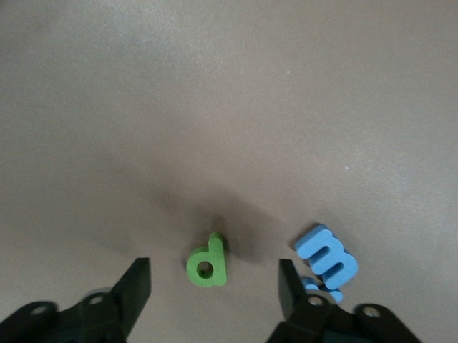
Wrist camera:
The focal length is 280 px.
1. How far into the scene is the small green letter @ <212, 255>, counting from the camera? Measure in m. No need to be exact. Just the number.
0.17
